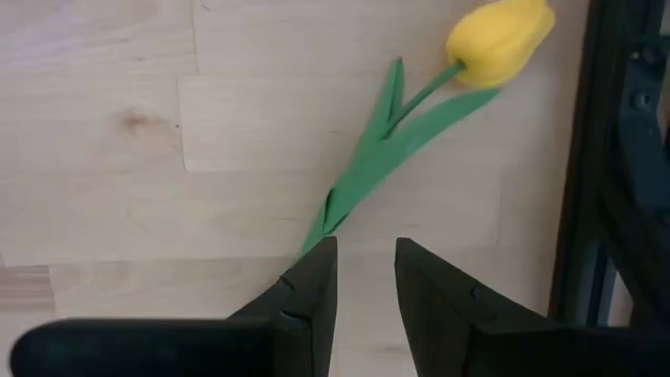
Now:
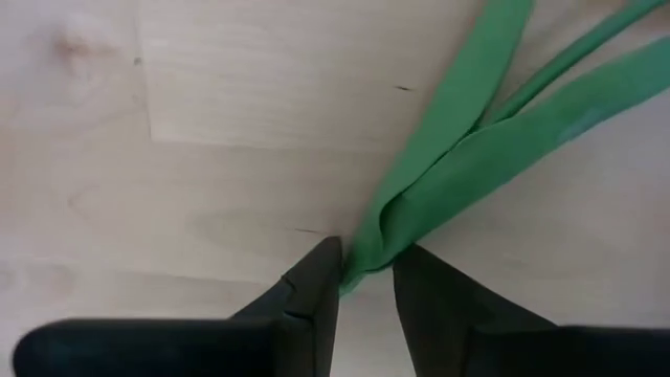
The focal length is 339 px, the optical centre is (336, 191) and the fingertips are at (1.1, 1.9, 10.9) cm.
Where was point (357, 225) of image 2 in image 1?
[315, 212]
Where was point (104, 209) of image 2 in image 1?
[151, 217]
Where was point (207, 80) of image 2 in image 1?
[220, 133]
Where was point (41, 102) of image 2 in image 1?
[112, 154]
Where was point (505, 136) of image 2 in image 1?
[378, 152]
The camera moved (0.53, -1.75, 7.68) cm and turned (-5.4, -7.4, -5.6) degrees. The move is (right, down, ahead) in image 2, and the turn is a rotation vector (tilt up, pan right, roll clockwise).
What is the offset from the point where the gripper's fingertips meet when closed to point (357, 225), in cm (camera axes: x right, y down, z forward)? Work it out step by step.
Match in image 1: (315, 212)
Lens distortion: small
With the camera's turn undone = (315, 212) rotated by (5.4, 7.4, 5.6) degrees = (358, 180)
Parallax in y = 180 − 225 = -45 px
Pixels from centre = 180 − 191 = -11 px
Depth = (focal length × move down − pixels from centre × move ahead) ÷ parallax = (339 × (-1.75) − (-11) × 7.68) ÷ (-45) = (-593.25 − (-84.48)) ÷ (-45) = -508.77 ÷ (-45) = 11.3 cm
Right of the camera = (x − centre x) × depth ÷ focal length = (357 − 336) × 11.3 ÷ 339 = 0.7 cm
Down from the camera = (y − centre y) × depth ÷ focal length = (225 − 191) × 11.3 ÷ 339 = 1.1 cm
From the fingertips = (right, down, depth) − fingertips = (0.7, 1.1, 11.3) − (1.1, 1.9, 10.9) = (-0.4, -0.8, 0.4) cm
Would closing now pinch that exact spot? maybe
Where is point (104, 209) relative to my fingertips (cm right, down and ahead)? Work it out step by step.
Match in image 1: (151, 217)
Lens distortion: small
With the camera's turn undone = (151, 217) rotated by (5.4, 7.4, 5.6) degrees = (204, 169)
Parallax in x = 204 − 104 = 100 px
Pixels from centre = 204 − 336 = -132 px
Depth = (focal length × move right − pixels from centre × move ahead) ÷ parallax = (339 × 0.53 − (-132) × 7.68) ÷ 100 = (179.67 − (-1013.76)) ÷ 100 = 1193.43 ÷ 100 = 11.9 cm
Right of the camera = (x − centre x) × depth ÷ focal length = (104 − 336) × 11.9 ÷ 339 = -8.1 cm
Down from the camera = (y − centre y) × depth ÷ focal length = (209 − 191) × 11.9 ÷ 339 = 0.6 cm
From the fingertips = (right, down, depth) − fingertips = (-8.1, 0.6, 11.9) − (1.1, 1.9, 10.9) = (-9.2, -1.3, 1.0) cm
Would closing now pinch that exact spot? no
